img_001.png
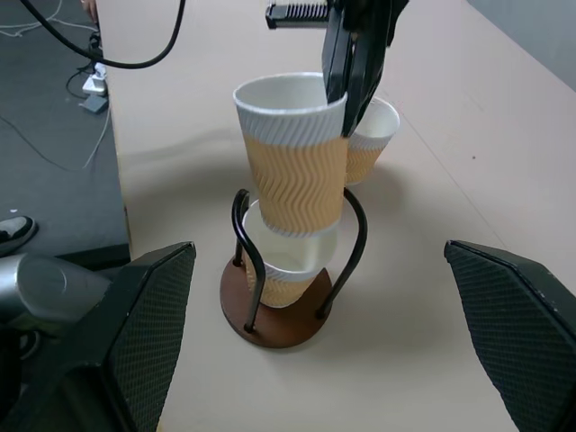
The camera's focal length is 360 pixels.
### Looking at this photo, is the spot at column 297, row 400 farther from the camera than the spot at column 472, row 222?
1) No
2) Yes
1

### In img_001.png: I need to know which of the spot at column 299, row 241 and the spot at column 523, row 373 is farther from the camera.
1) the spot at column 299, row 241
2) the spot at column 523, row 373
1

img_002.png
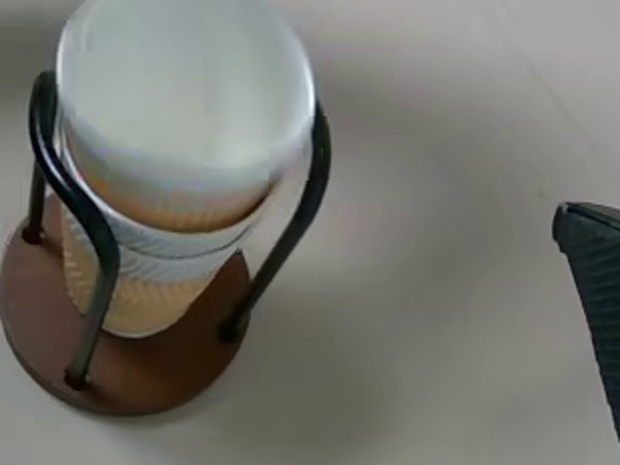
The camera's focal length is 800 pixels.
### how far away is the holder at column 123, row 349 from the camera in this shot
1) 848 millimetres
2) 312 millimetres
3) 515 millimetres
2

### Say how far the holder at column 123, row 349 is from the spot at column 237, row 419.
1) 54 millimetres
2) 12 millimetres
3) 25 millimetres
1

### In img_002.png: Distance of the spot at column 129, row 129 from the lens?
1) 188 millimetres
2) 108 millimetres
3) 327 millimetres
1

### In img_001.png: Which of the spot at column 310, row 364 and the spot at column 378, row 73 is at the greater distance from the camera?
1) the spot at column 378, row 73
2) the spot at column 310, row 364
2

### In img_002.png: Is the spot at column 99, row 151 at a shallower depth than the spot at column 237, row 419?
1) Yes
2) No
1

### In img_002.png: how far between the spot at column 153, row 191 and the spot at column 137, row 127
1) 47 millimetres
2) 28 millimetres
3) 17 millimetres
3

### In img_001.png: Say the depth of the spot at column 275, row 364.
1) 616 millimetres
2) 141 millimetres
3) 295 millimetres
3

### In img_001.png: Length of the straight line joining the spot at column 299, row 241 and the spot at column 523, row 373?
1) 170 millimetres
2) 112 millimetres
1

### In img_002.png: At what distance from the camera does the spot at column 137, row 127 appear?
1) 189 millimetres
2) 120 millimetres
1

